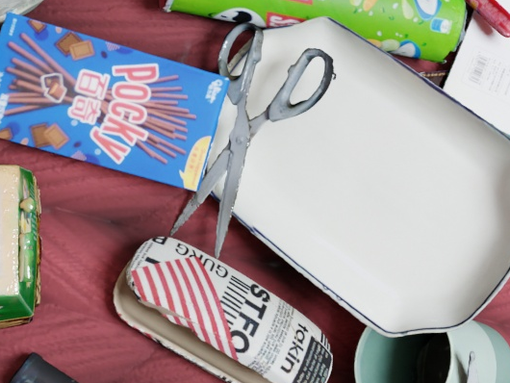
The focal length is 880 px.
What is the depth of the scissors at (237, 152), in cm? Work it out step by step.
Edges: (307, 48), (216, 257)
Physical size across the line of sight ~ 16.6 cm
Size in pixels = sqrt((307 - 216)**2 + (257 - 48)**2) = 228 px
Distance = focal length * physical size / size in pixels = 880 * 16.6 / 228 = 64.1 cm
